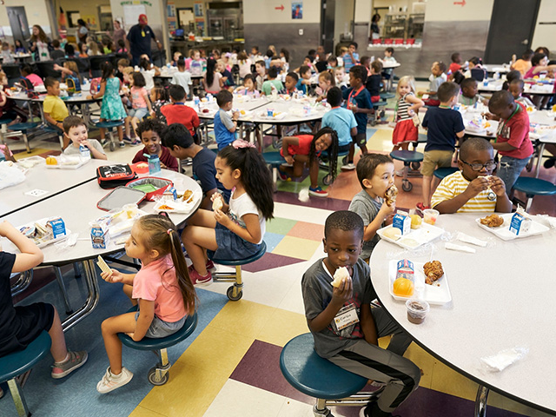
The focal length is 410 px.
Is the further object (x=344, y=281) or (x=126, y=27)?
(x=126, y=27)

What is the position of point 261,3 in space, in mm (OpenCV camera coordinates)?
(-617, -7458, 15047)

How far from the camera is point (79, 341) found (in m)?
2.91

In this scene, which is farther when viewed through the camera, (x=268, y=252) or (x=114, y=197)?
(x=268, y=252)

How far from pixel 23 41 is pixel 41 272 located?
18.8 metres

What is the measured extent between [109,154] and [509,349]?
22.2 ft

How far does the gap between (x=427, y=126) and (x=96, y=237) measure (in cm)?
387

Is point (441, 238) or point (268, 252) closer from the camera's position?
point (441, 238)

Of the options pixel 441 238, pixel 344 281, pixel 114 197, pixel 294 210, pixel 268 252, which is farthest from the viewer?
pixel 294 210

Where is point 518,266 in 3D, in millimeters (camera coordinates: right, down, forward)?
(1268, 305, 2208)

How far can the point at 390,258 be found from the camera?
7.50ft

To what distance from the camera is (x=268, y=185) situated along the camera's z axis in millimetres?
2945

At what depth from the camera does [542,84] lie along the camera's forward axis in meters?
8.04

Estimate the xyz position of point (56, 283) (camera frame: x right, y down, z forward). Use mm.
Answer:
(-1918, 652, 3570)

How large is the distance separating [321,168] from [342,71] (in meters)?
3.49

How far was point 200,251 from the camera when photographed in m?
3.14

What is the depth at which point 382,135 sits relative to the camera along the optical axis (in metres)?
7.95

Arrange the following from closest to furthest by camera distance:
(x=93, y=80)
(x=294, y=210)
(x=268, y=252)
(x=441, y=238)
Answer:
(x=441, y=238) < (x=268, y=252) < (x=294, y=210) < (x=93, y=80)

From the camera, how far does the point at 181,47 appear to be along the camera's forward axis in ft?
54.2

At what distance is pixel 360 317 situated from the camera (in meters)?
2.17

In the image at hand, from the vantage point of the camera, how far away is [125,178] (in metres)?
3.32

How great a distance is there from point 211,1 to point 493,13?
11.0m

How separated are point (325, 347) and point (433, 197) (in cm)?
151
